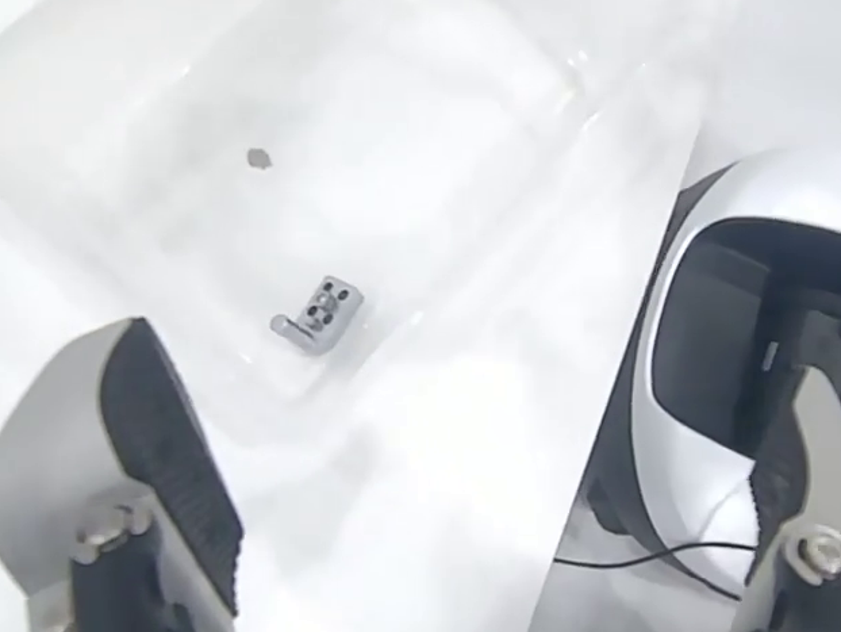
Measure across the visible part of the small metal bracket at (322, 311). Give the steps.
True size ≈ 4.6 cm
Opposite edges: (292, 343), (349, 285)
Size in the image = √((349 − 292)² + (343 − 285)²) = 81 px
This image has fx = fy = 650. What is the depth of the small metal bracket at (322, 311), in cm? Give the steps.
Depth = focal length × true size ÷ size in the image = 650 × 4.6 ÷ 81 = 36.9 cm
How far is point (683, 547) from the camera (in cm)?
74.6
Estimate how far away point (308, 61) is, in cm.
37.4
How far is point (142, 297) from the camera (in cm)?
34.1
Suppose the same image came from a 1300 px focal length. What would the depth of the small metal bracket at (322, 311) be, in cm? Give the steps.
Depth = focal length × true size ÷ size in the image = 1300 × 4.6 ÷ 81 = 73.8 cm
